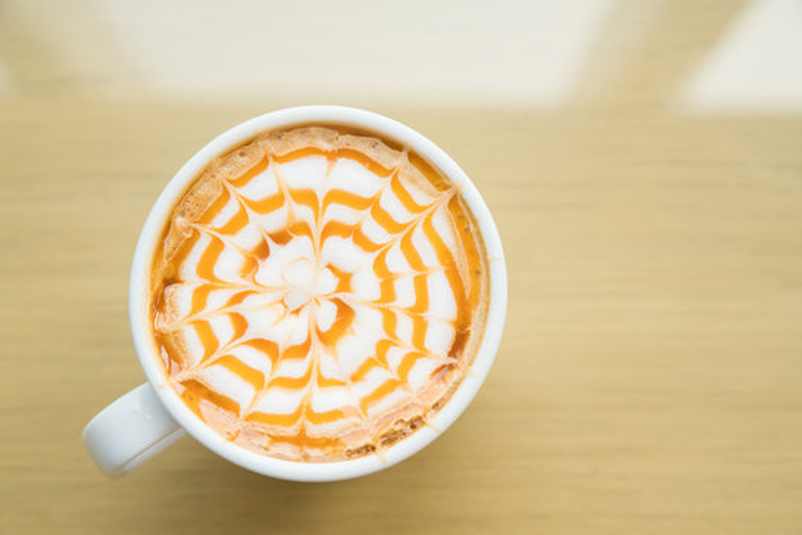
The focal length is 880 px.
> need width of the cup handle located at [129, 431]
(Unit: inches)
Probably around 0.7 inches.
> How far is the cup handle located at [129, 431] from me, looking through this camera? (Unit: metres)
Close to 0.228 metres.
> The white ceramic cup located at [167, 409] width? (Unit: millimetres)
Close to 92 millimetres.
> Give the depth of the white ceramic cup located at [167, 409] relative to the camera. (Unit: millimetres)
The depth is 227 millimetres.
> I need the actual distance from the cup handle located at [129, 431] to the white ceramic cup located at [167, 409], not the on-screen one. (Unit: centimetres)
Roughly 1.2 centimetres in a straight line.
